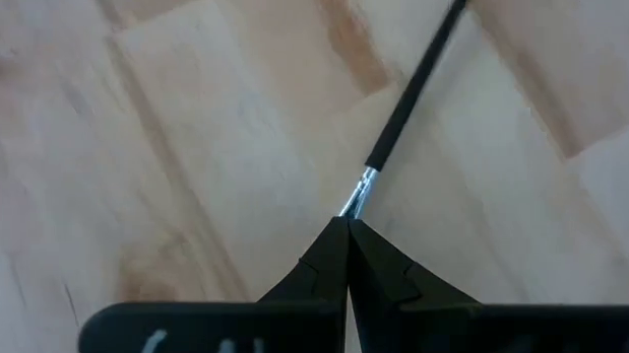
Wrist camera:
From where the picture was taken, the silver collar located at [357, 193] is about 0.107 m away.
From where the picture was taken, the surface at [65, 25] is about 0.112 m away.
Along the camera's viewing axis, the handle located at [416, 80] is 0.114 m out.
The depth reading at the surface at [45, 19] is 0.112 m.
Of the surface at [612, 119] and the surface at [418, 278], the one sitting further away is the surface at [612, 119].
